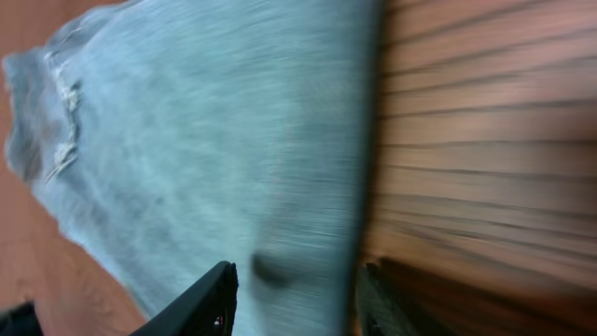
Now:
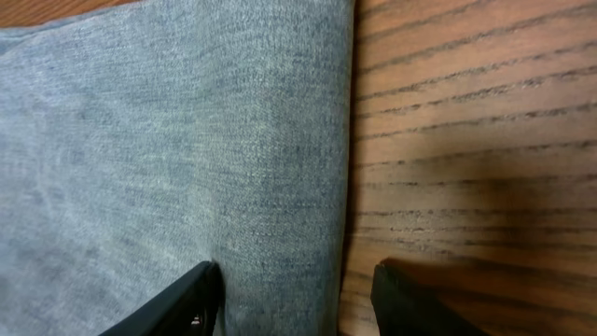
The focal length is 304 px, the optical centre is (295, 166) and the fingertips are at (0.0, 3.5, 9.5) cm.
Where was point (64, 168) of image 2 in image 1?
[142, 129]
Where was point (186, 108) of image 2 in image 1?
[226, 81]
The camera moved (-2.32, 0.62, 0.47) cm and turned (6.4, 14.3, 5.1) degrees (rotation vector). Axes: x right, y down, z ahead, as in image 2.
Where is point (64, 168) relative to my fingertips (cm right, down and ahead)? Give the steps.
Match in image 1: (142, 129)
Lens distortion: small
With the camera's turn undone = (142, 129) rotated by (-6.4, -14.3, -5.1) degrees = (30, 180)
Parallax in x = 30 - 64 = -34 px
Pixels from centre = 30 - 295 = -265 px
Depth = (focal length × move right - pixels from centre × move ahead) / parallax = (304 × (-2.32) - (-265) × 0.47) / (-34) = (-705.28 - (-124.55)) / (-34) = -580.73 / (-34) = 17.1 cm
Right of the camera ≈ -13.2 cm
Down from the camera ≈ 0.1 cm
Offset = (right, down, depth) - fingertips = (-13.2, 0.1, 17.1) - (0.0, 3.5, 9.5) = (-13.2, -3.4, 7.6) cm
Between the fingers? no
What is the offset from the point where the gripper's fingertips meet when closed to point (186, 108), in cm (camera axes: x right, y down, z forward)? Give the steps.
Match in image 1: (226, 81)
Lens distortion: small
With the camera's turn undone = (226, 81) rotated by (-6.4, -14.3, -5.1) degrees = (136, 121)
Parallax in x = 136 - 186 = -50 px
Pixels from centre = 136 - 295 = -159 px
Depth = (focal length × move right - pixels from centre × move ahead) / parallax = (304 × (-2.32) - (-159) × 0.47) / (-50) = (-705.28 - (-74.73)) / (-50) = -630.55 / (-50) = 12.6 cm
Right of the camera = (x - centre x) × depth / focal length = (186 - 295) × 12.6 / 304 = -4.5 cm
Down from the camera = (y - centre y) × depth / focal length = (108 - 166) × 12.6 / 304 = -2.4 cm
Offset = (right, down, depth) - fingertips = (-4.5, -2.4, 12.6) - (0.0, 3.5, 9.5) = (-4.5, -5.9, 3.1) cm
Between the fingers? no
